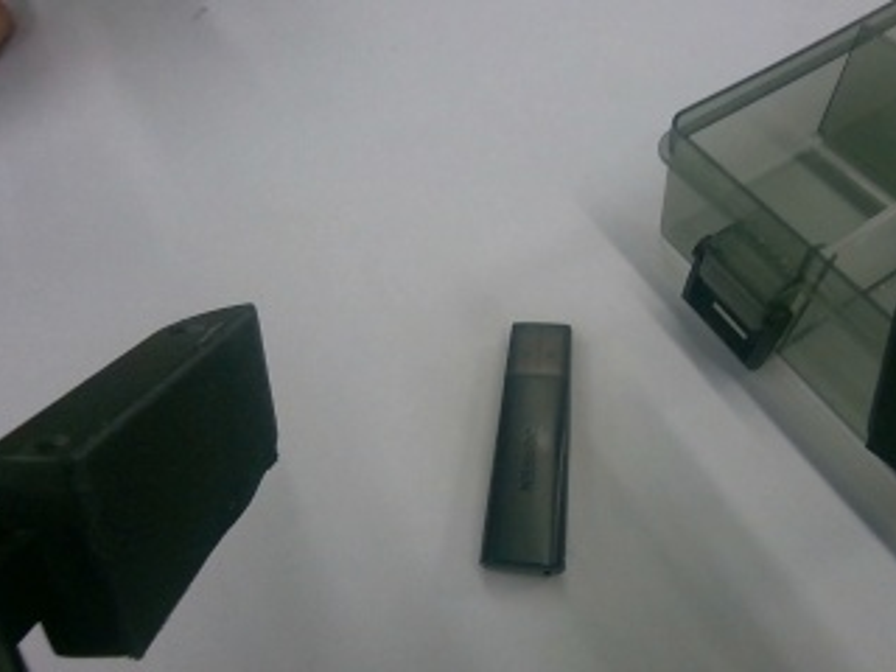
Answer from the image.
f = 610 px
Question: The slim black USB stick, length end to end? No need to be exact. Don't use digits.
Answer: Six centimetres.

Question: Could you estimate how far the slim black USB stick is from the camera? No need to be exact. Don't use digits.
Answer: Fourteen centimetres.

Question: Tell me if the slim black USB stick would slide into a 3 centimetres opening without touching the sides. Write 1 for yes and 0 for no.
Answer: 1

